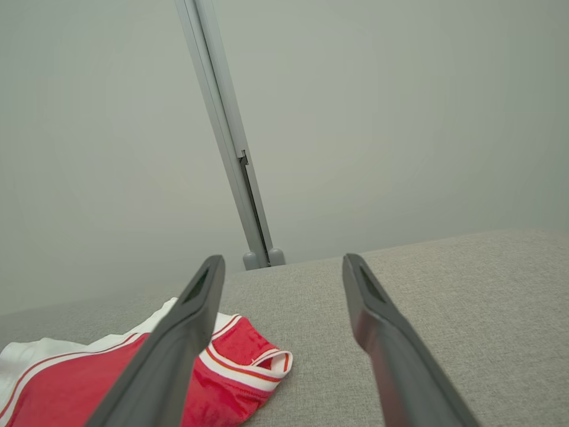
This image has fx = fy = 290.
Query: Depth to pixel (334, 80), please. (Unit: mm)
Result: 605 mm
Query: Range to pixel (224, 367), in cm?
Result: 24.2 cm
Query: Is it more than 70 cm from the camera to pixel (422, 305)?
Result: no
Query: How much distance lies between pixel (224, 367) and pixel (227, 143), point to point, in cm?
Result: 51.4 cm
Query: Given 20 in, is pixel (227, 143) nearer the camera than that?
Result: no
